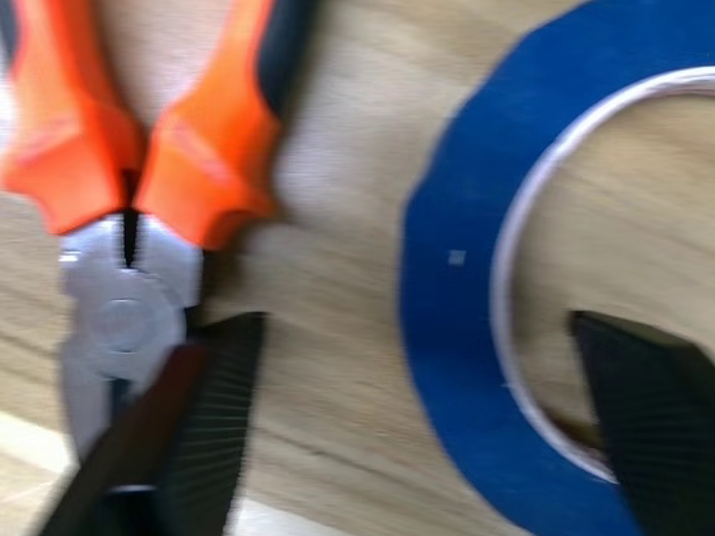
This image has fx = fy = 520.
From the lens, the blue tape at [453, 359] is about 4.4 inches away.
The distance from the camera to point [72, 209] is 3.6 inches.
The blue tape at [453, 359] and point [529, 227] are 1.3 inches apart.
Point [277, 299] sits 4.4 inches from the camera.
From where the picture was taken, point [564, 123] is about 4.0 inches away.
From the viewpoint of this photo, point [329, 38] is 4.0 inches away.
